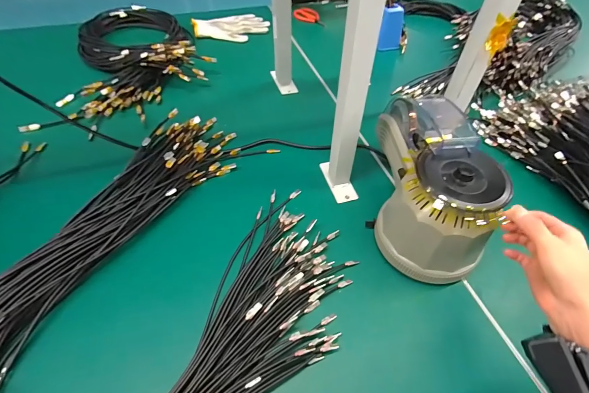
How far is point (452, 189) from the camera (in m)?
0.388
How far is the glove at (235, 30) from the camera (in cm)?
83.3
